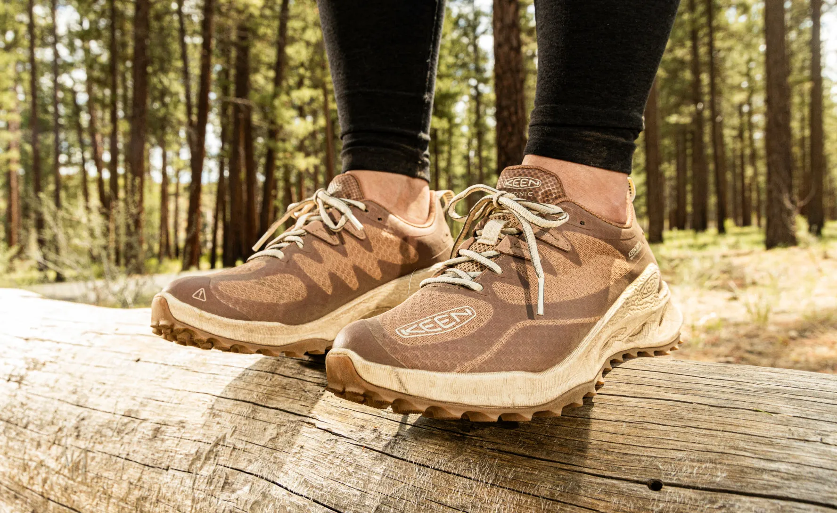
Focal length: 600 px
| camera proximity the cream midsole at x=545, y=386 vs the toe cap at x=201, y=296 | The cream midsole. |
